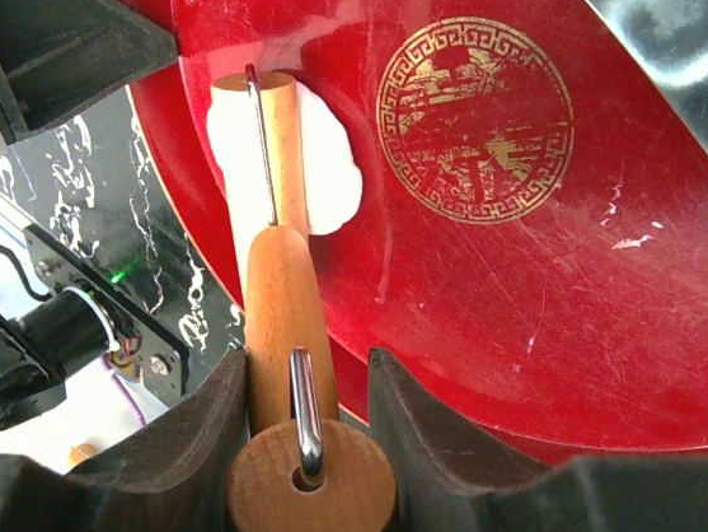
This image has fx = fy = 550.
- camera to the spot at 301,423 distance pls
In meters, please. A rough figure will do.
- 0.10 meters.
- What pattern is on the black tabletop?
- White marble-like veins
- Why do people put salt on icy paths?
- Salt lowers the freezing point of water, which helps the ice melt.
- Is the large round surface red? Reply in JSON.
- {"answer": "yes"}
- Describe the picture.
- A robot gripper holds a wooden roller with a metal rod over a flat white piece of what looks like dough on a red surface with a gold circular emblem.
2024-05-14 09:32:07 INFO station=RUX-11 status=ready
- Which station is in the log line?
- The station is RUX-11.
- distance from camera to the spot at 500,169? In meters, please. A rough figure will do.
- 0.19 meters.
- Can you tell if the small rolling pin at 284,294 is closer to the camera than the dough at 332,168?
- Yes.
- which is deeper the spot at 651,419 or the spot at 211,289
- The spot at 211,289.
